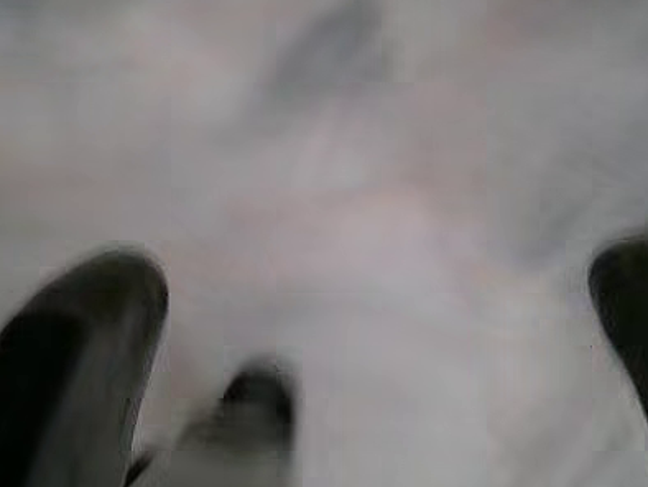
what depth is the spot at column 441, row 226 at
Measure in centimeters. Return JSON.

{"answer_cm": 63.4}

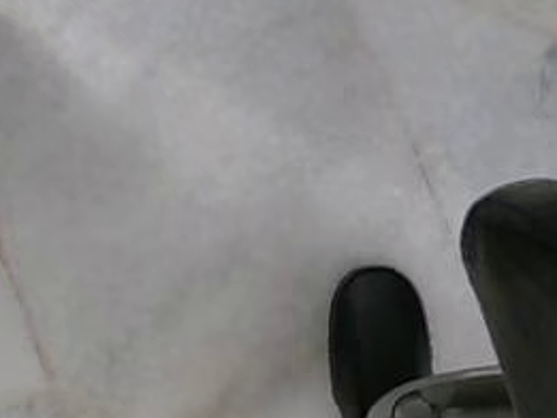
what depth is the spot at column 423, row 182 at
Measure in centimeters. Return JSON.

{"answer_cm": 64.5}

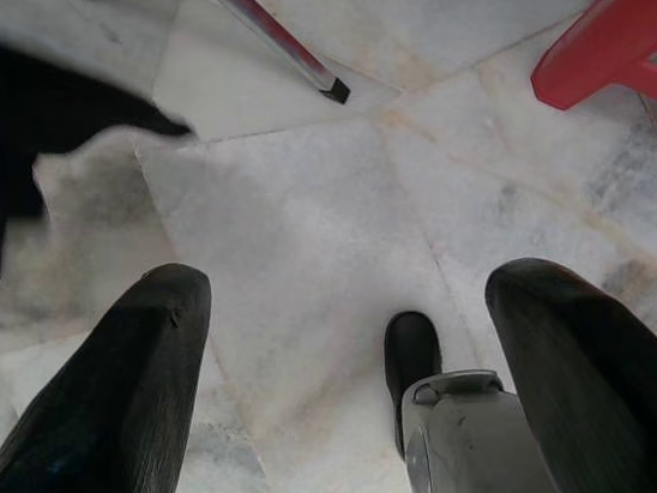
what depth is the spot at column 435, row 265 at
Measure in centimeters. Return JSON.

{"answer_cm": 62.9}

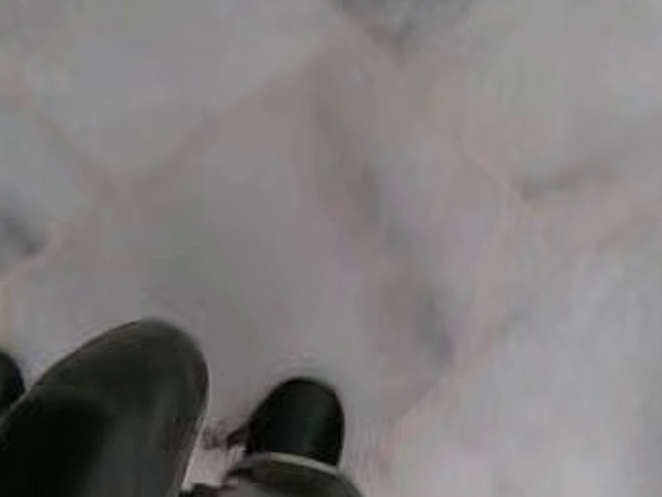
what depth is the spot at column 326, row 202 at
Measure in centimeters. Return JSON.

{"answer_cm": 64.1}

